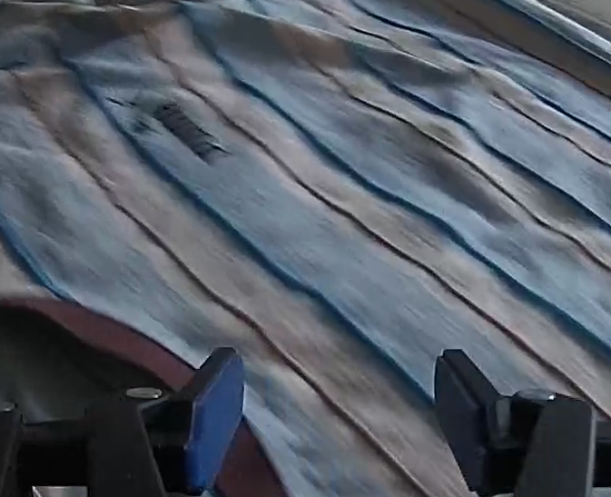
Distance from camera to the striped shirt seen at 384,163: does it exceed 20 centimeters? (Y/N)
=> Y
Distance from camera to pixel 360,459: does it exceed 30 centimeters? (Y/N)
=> N
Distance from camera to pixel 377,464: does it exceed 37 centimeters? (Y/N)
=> N
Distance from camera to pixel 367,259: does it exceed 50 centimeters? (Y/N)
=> N
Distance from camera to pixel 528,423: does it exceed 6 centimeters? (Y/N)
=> Y
